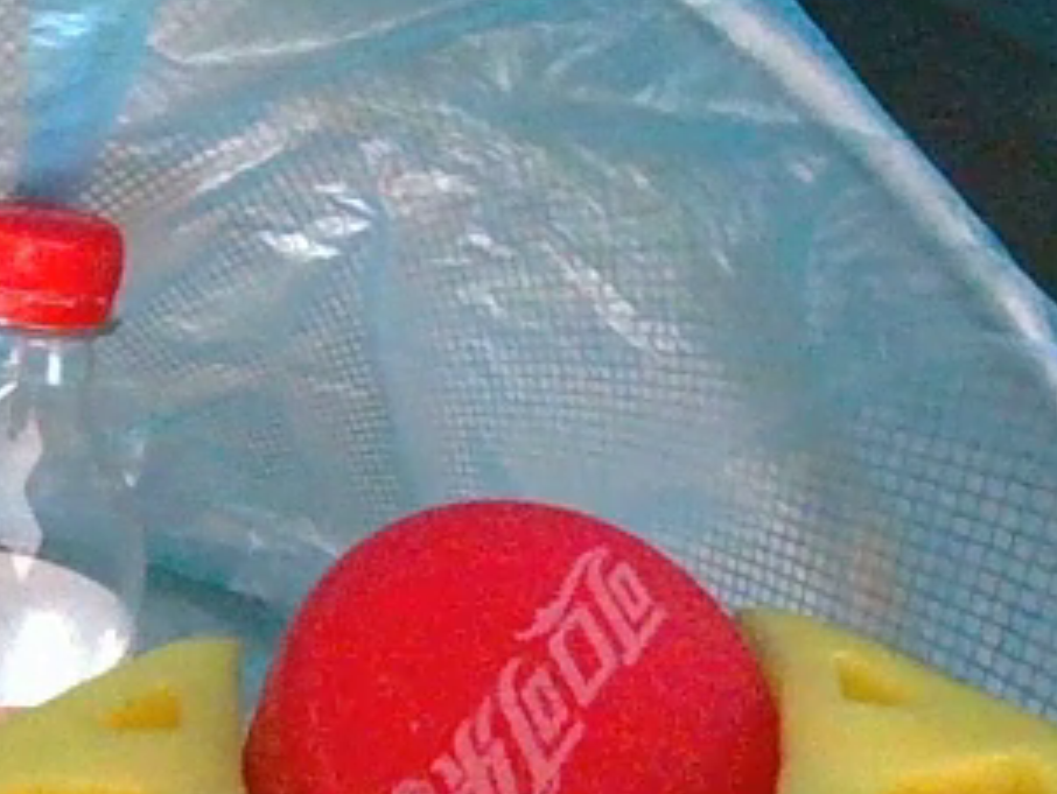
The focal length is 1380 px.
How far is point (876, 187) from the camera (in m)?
0.192
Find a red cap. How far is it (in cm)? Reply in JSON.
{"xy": [512, 757], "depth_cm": 7.2}
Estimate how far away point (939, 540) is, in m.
0.190
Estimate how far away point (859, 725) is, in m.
0.076
